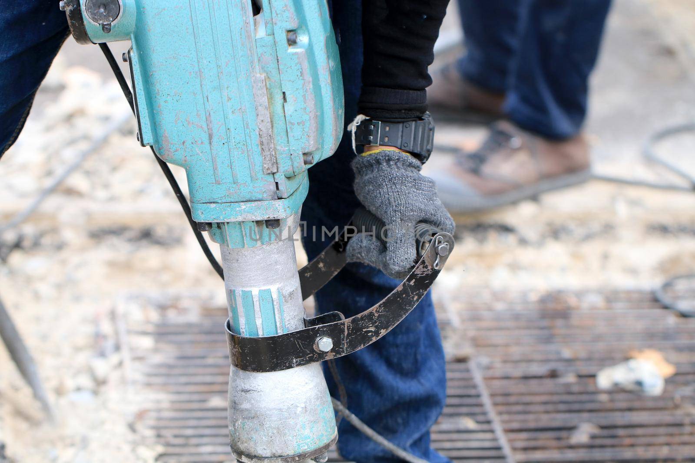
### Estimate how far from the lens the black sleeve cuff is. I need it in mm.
Roughly 938 millimetres.

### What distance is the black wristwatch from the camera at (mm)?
Roughly 945 millimetres.

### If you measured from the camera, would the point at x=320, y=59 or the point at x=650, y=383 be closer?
The point at x=320, y=59.

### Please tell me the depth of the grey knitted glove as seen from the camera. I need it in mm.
Roughly 908 millimetres.

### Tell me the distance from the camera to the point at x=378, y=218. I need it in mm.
Roughly 939 millimetres.

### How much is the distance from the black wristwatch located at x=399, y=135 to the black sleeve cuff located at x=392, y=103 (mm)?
Roughly 32 millimetres.

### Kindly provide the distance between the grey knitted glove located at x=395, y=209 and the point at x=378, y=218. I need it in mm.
Roughly 35 millimetres.

